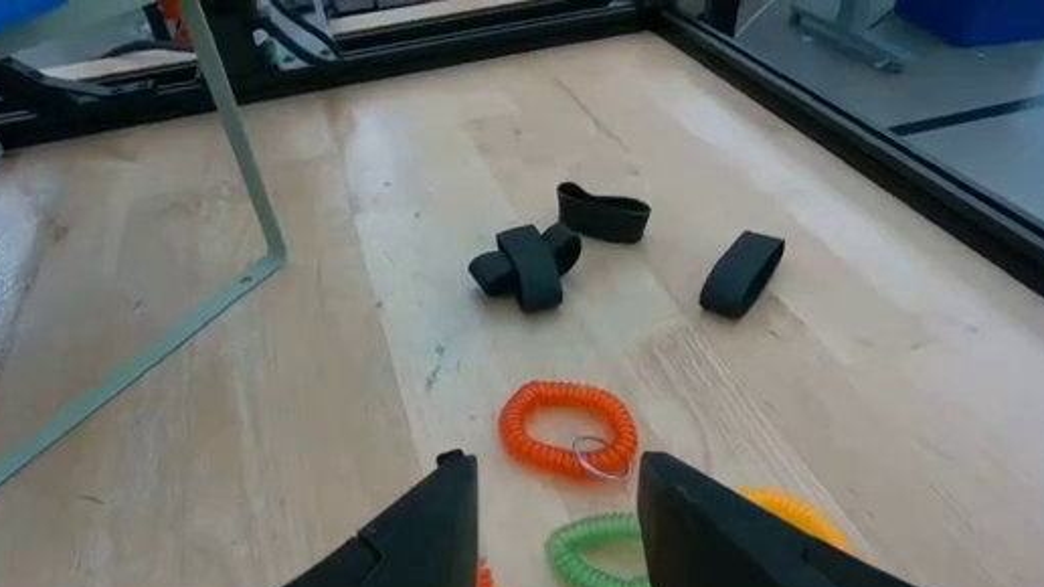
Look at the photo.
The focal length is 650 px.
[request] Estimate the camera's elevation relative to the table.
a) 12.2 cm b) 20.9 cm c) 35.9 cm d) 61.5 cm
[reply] b
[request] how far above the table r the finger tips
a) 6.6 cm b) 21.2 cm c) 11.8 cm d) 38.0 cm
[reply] c
